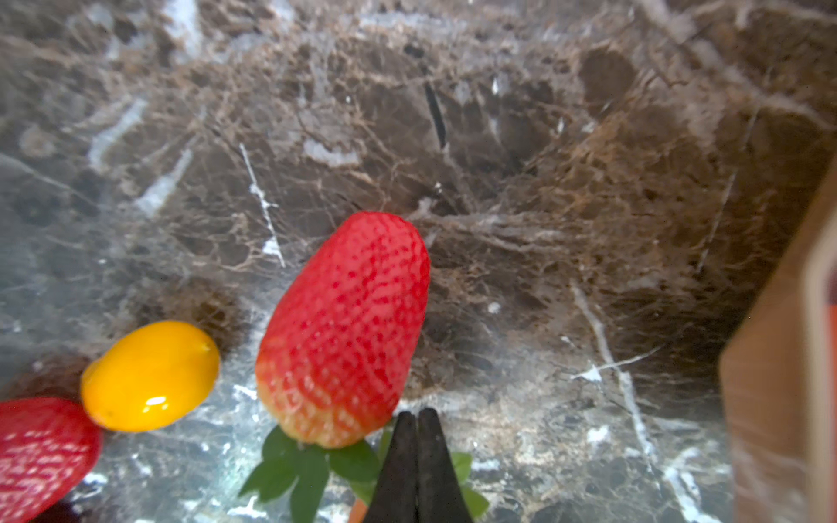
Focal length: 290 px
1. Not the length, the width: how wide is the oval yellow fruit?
Roughly 1.0 in.
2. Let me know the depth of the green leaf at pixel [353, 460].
Roughly 3.0 in.
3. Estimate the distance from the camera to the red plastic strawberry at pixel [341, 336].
Roughly 2.7 in.
